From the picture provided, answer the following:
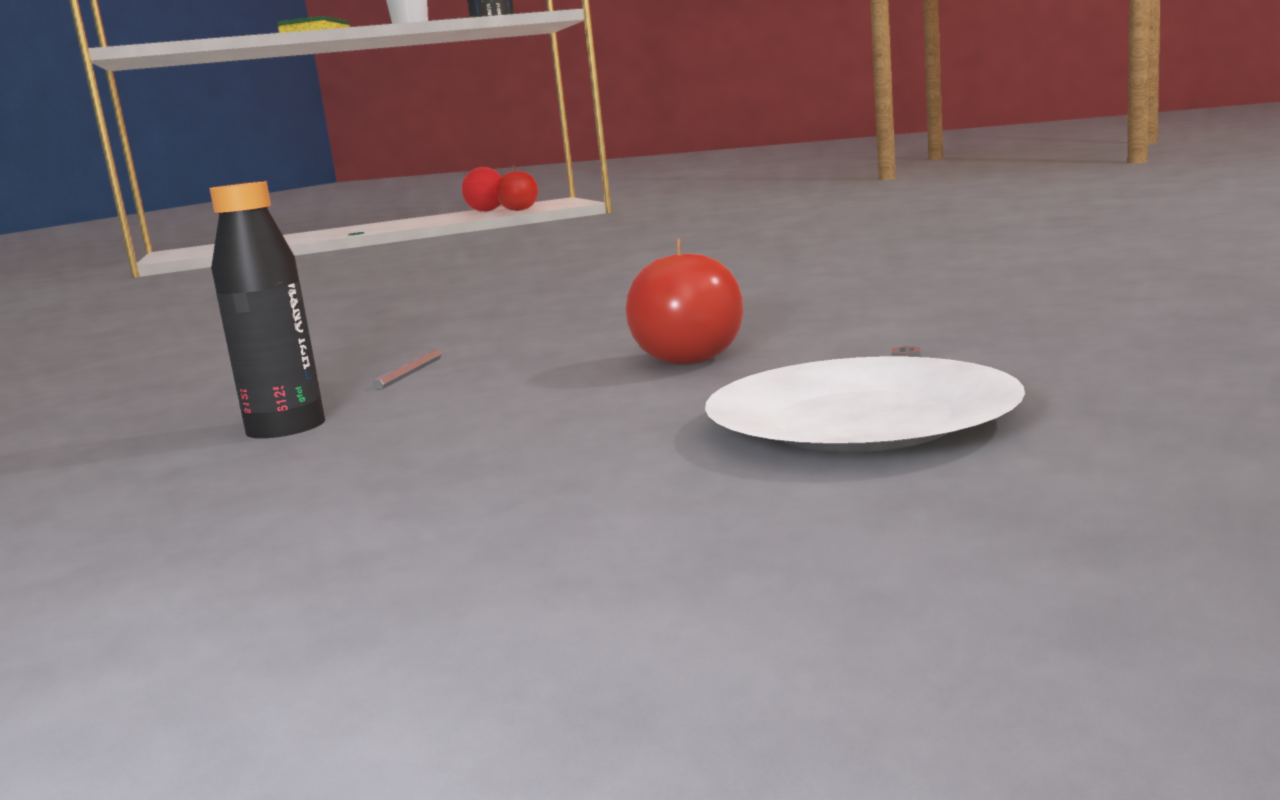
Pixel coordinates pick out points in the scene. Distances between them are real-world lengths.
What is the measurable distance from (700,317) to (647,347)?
41mm

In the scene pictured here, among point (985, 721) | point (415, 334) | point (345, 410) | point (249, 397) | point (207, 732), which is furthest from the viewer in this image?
point (415, 334)

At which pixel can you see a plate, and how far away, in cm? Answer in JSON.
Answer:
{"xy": [864, 402], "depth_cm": 54.5}

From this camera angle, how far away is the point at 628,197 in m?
2.016

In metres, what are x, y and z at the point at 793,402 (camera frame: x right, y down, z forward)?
(0.079, 0.001, 0.557)

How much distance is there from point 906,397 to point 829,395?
0.040 m

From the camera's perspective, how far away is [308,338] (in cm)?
62.3

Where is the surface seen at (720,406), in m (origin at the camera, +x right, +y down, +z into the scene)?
(0.039, 0.003, 0.532)

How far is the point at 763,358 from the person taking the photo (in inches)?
26.60

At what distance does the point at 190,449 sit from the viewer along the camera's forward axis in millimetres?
609

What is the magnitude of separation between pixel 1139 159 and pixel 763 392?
131.8cm

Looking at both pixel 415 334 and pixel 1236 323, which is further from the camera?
pixel 415 334

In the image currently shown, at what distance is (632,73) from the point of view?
3593 mm

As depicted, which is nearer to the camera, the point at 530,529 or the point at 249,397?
the point at 530,529

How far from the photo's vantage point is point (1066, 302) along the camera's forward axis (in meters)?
0.741

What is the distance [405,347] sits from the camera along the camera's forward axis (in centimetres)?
83.3

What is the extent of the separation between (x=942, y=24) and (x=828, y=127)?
43.8 cm

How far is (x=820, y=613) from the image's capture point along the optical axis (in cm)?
34.0
